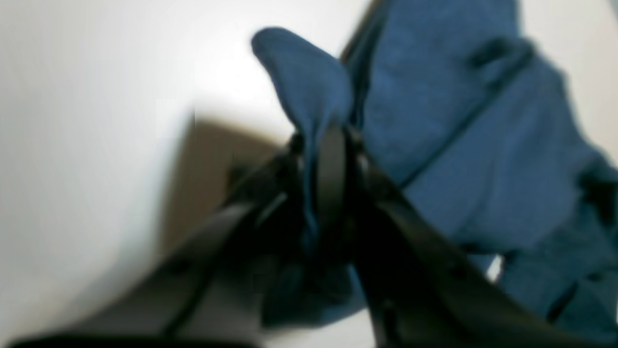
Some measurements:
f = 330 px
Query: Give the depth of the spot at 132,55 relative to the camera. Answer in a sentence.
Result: The camera is 159 millimetres from the spot at 132,55.
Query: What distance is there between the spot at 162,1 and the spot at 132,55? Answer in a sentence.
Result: It's about 33 millimetres.
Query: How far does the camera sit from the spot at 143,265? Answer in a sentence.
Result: The depth is 156 millimetres.
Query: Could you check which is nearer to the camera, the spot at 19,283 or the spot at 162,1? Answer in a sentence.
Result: It looks like the spot at 19,283 is nearer.
